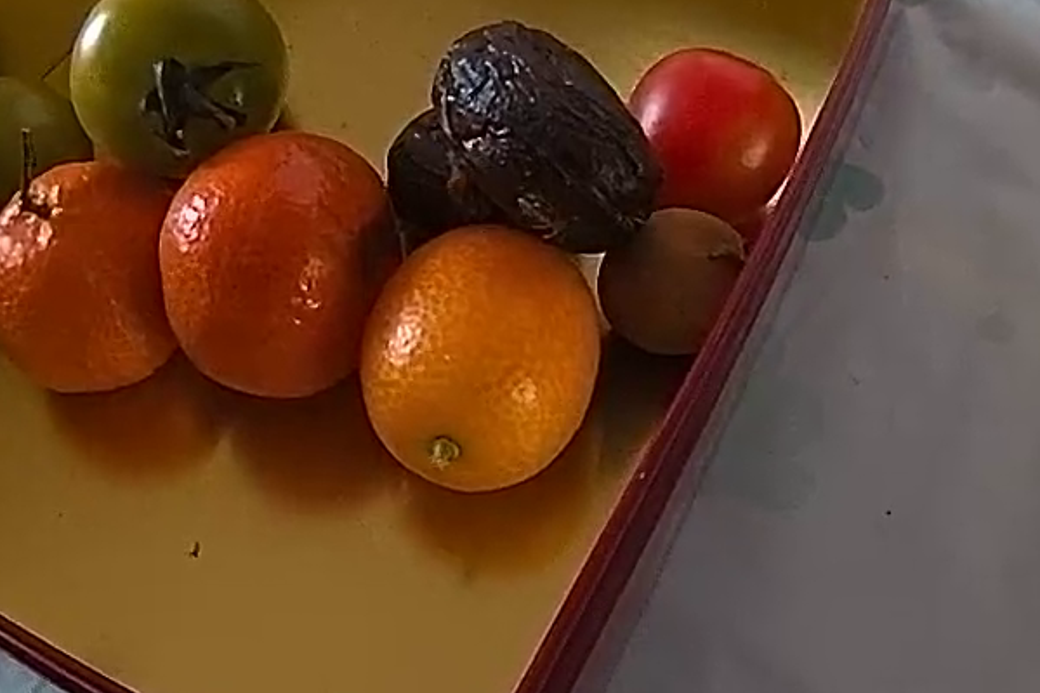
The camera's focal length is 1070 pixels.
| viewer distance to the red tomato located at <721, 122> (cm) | 17.5 |
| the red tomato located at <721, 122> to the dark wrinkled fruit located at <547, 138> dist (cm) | 4.5 |
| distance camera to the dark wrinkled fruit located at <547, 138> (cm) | 14.4 |
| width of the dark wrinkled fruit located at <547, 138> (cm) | 2.4 |
